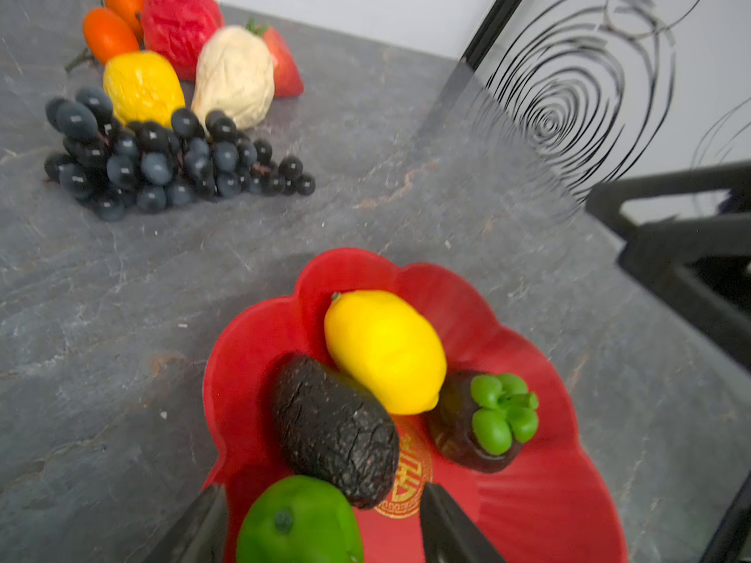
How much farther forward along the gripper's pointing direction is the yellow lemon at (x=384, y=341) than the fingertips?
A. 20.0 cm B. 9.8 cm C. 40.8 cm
B
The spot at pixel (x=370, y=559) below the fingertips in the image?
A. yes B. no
A
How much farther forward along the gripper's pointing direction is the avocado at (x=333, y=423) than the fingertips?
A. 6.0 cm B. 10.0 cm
A
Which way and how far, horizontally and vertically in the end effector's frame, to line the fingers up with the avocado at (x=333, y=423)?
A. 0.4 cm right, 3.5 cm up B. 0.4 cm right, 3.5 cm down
B
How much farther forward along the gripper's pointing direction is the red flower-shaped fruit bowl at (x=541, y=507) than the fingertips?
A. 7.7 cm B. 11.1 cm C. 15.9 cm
A
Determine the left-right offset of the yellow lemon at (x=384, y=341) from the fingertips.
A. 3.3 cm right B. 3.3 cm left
A
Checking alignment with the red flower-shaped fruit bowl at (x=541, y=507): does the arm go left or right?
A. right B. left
A
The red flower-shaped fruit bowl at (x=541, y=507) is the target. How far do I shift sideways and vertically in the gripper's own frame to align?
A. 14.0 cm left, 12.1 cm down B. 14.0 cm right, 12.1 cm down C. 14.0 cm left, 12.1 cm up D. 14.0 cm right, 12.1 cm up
B
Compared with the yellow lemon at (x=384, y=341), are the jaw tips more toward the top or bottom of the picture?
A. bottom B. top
A
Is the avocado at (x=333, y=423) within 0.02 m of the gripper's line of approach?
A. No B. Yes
A
